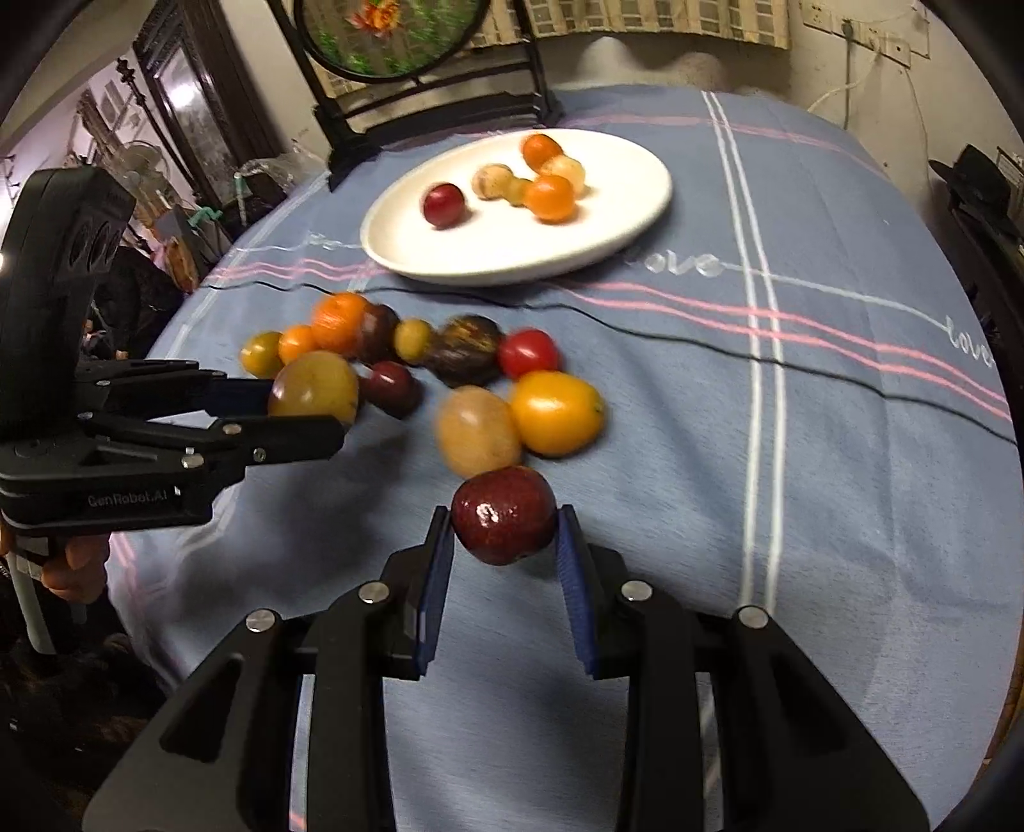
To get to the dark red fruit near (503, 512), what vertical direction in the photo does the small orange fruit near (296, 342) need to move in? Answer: down
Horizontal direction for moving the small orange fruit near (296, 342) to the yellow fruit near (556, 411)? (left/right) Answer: right
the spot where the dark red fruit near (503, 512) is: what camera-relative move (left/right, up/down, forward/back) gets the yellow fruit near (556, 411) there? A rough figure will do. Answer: 2 centimetres to the left / 3 centimetres down / 5 centimetres back
